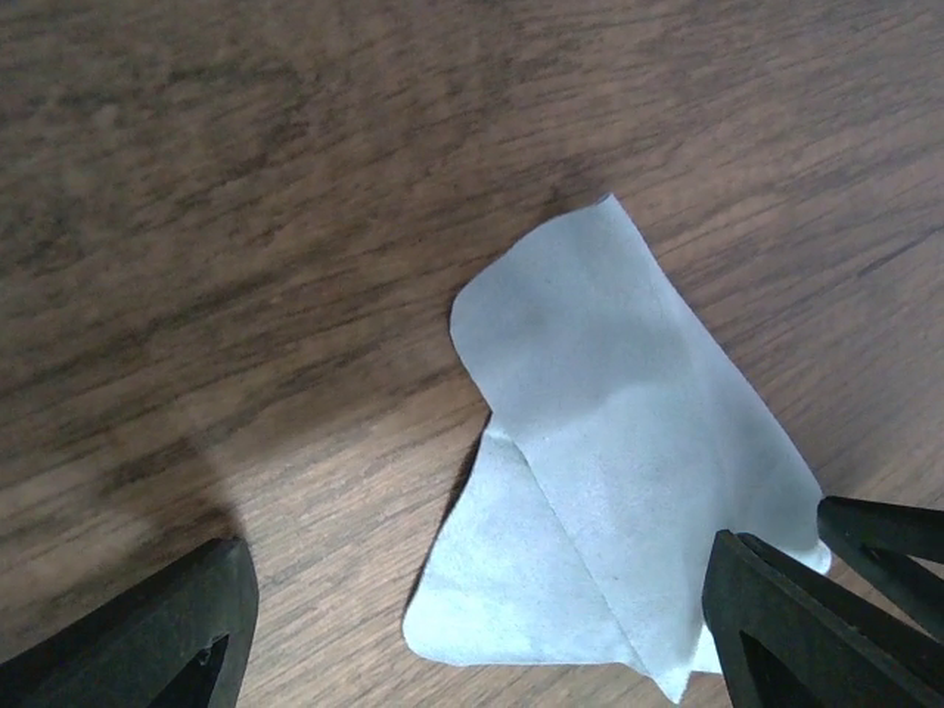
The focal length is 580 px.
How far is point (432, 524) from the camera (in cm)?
11.2
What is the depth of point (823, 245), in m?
0.139
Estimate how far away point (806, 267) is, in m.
0.138
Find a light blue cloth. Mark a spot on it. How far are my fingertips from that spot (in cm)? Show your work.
Where the fingertips would meet: at (481, 569), depth: about 9.5 cm
Light blue cloth: at (620, 487), depth: about 13.2 cm
Ahead = object depth - fingertip depth = 13.2 - 9.5 = 3.7 cm
Right of the fingertips: about 3.2 cm
Down from the fingertips: about -0.5 cm
Total distance = sqrt(ahead^2 + right^2 + down^2) = sqrt(3.7^2 + 3.2^2 + (-0.5)^2) = 4.9 cm
